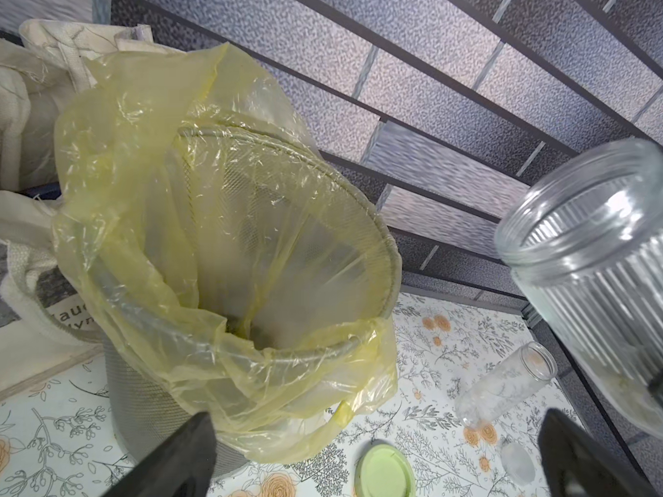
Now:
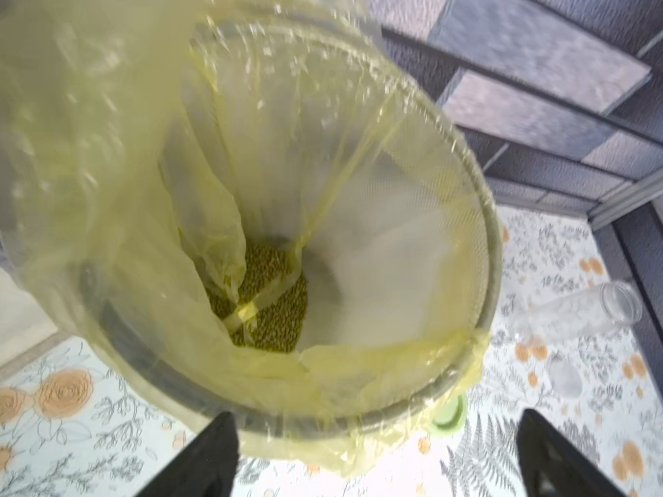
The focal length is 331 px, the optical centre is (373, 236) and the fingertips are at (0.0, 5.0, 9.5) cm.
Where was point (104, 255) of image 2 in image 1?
[109, 216]
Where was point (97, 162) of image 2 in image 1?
[122, 156]
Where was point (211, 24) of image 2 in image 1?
[196, 127]
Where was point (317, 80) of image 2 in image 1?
[268, 169]
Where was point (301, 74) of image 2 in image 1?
[257, 165]
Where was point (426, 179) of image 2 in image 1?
[351, 241]
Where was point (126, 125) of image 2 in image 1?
[143, 139]
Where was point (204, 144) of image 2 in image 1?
[177, 204]
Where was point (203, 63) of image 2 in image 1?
[186, 149]
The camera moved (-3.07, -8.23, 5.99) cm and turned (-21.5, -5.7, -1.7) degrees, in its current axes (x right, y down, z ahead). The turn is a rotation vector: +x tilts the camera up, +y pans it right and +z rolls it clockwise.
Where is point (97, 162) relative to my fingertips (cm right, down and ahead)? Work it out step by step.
Same point in image 1: (122, 156)
Lens distortion: small
Corrected for the turn = (122, 156) rotated by (21.5, 5.7, 1.7) degrees = (136, 8)
Parallax in y = 8 - 162 = -154 px
Pixels from centre = 8 - 236 = -228 px
Depth = (focal length * move down - pixels from centre * move ahead) / parallax = (331 * (-8.23) - (-228) * 5.99) / (-154) = (-2724.13 - (-1365.72)) / (-154) = -1358.41 / (-154) = 8.8 cm
Right of the camera ~ -7.3 cm
Down from the camera ~ -1.8 cm
Offset = (right, down, depth) - fingertips = (-7.3, -1.8, 8.8) - (0.0, 5.0, 9.5) = (-7.3, -6.8, -0.7) cm
Between the fingers? no
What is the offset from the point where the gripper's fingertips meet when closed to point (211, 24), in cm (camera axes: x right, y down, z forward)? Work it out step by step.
Same point in image 1: (196, 127)
Lens distortion: small
Corrected for the turn = (196, 127) rotated by (21.5, 5.7, 1.7) degrees = (208, -34)
Parallax in y = -34 - 24 = -58 px
Pixels from centre = -34 - 236 = -270 px
Depth = (focal length * move down - pixels from centre * move ahead) / parallax = (331 * (-8.23) - (-270) * 5.99) / (-58) = (-2724.13 - (-1617.3)) / (-58) = -1106.83 / (-58) = 19.1 cm
Right of the camera ~ -9.3 cm
Down from the camera ~ -11.5 cm
Offset = (right, down, depth) - fingertips = (-9.3, -11.5, 19.1) - (0.0, 5.0, 9.5) = (-9.3, -16.5, 9.6) cm
Between the fingers? no
